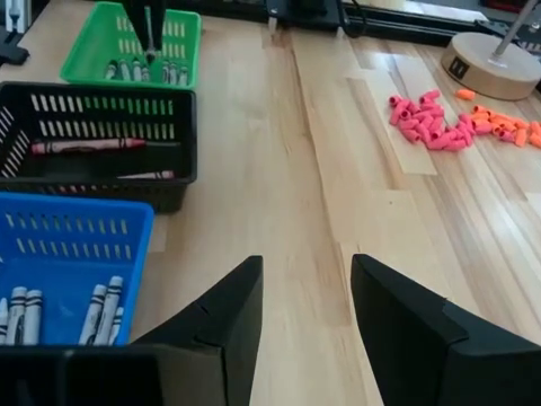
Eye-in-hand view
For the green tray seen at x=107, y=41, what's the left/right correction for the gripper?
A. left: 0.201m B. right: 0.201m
A
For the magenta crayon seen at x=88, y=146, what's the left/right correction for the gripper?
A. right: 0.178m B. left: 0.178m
B
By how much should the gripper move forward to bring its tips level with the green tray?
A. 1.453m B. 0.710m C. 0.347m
C
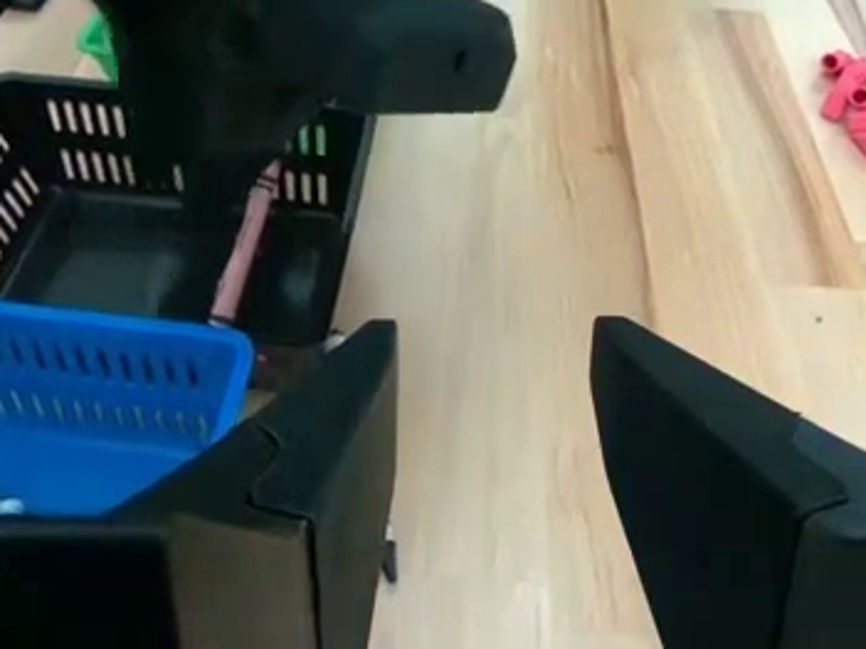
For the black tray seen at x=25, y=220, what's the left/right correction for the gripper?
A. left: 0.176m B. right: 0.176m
A
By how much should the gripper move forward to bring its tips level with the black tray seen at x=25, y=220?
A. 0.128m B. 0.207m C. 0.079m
B
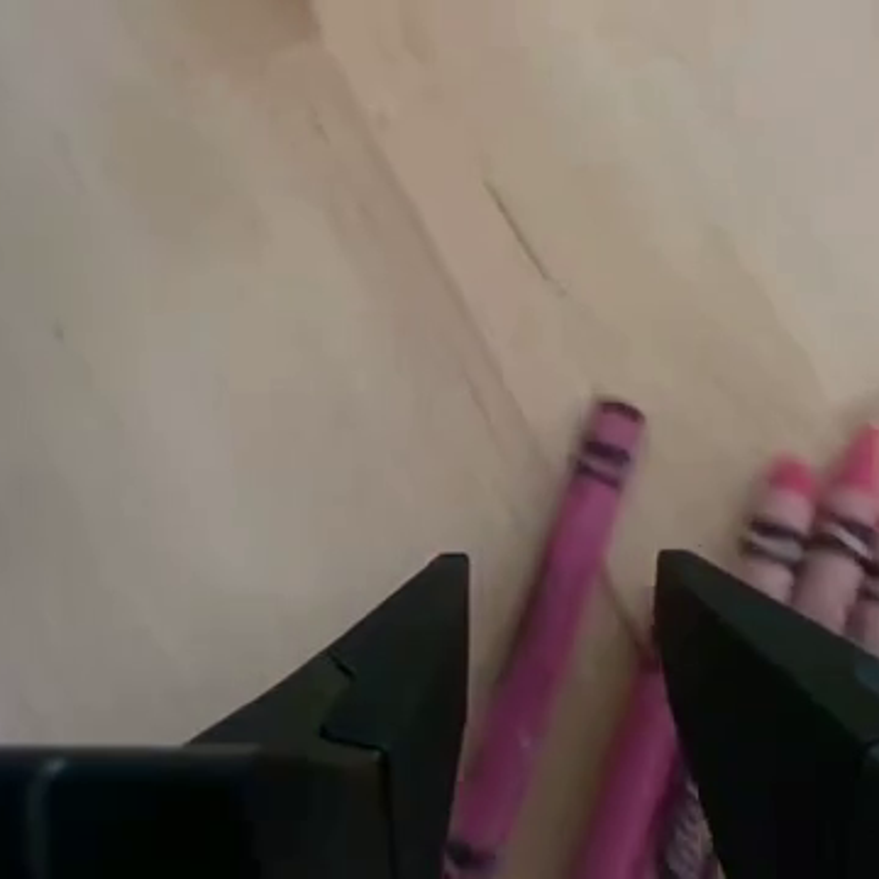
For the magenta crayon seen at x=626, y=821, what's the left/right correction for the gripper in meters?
Right: 0.008m
